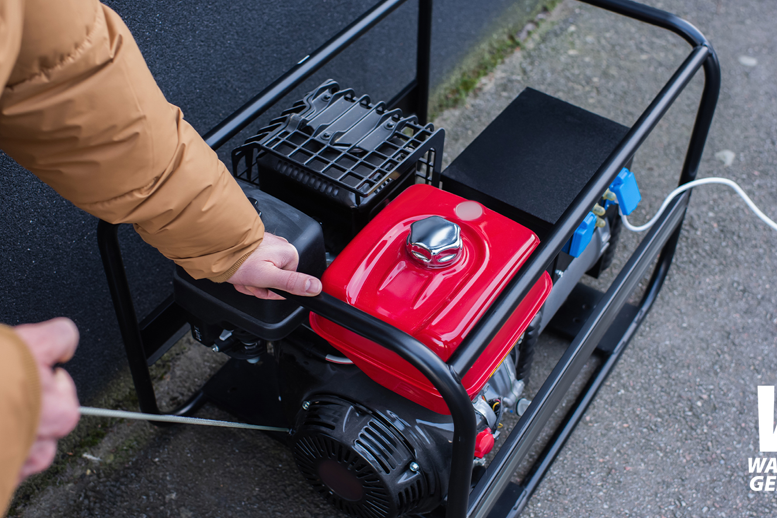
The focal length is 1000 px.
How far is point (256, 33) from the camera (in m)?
1.58
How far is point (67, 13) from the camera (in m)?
0.88
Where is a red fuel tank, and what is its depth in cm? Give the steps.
Pixel: (431, 285)
Opposite edges: (344, 354), (512, 221)
Size in the image = sqrt((512 - 344)^2 + (354 - 221)^2) = 214 px
Actual size ≈ 24.0 cm
Distance = focal length * actual size / size in the image = 1000 * 24.0 / 214 = 112.1 cm
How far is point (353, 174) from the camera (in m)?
1.15
